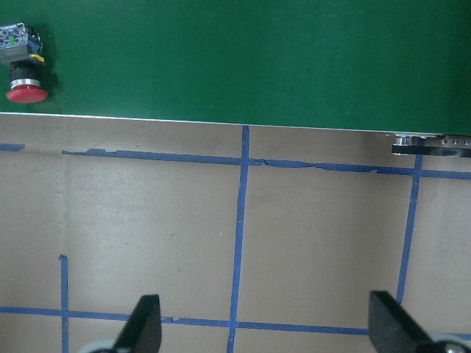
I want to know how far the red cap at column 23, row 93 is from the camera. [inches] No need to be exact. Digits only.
15
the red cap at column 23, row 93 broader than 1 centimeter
yes
